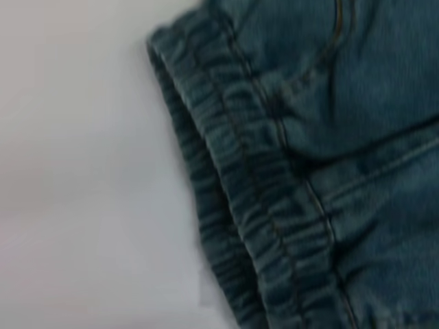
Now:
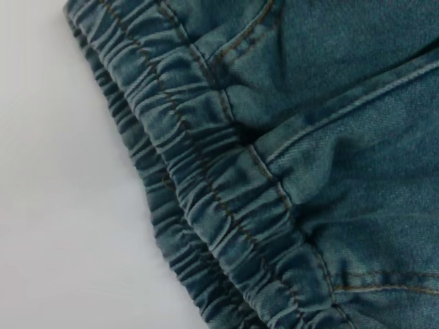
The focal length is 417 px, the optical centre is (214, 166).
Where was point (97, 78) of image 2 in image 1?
[165, 98]
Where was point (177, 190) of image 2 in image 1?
[230, 204]
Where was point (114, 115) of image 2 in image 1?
[177, 131]
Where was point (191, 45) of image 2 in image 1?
[254, 80]
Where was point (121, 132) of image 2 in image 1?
[181, 146]
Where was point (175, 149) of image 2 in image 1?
[231, 165]
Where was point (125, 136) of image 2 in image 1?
[184, 149]
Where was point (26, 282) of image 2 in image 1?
[76, 276]
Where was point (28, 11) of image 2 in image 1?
[113, 37]
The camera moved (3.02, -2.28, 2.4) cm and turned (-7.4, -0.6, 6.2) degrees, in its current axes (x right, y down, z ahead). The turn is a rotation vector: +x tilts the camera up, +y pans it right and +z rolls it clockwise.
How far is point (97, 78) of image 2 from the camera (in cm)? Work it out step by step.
In image 1: (165, 98)
Lens distortion: small
Corrected for the turn = (165, 98) rotated by (7.4, 0.6, -6.2) degrees = (158, 47)
Parallax in x = 158 - 97 = 61 px
Pixels from centre = 158 - 214 = -56 px
Depth = (focal length * move right - pixels from centre * move ahead) / parallax = (417 * 3.02 - (-56) * 2.4) / 61 = (1259.34 - (-134.4)) / 61 = 1393.74 / 61 = 22.8 cm
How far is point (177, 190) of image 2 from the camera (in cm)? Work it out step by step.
In image 1: (230, 204)
Lens distortion: small
Corrected for the turn = (230, 204) rotated by (7.4, 0.6, -6.2) degrees = (235, 148)
Parallax in x = 235 - 177 = 58 px
Pixels from centre = 235 - 214 = 21 px
Depth = (focal length * move right - pixels from centre * move ahead) / parallax = (417 * 3.02 - 21 * 2.4) / 58 = (1259.34 - 50.4) / 58 = 1208.94 / 58 = 20.8 cm
